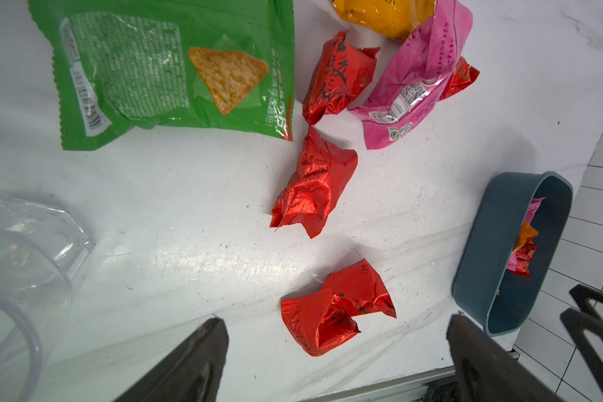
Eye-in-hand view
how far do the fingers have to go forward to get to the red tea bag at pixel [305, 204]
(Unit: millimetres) Roughly 118 mm.
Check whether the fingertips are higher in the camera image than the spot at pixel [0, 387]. Yes.
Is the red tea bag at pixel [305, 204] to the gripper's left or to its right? Left.
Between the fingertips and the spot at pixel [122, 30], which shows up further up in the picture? The spot at pixel [122, 30].
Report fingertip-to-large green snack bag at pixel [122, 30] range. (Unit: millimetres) Roughly 156 mm.
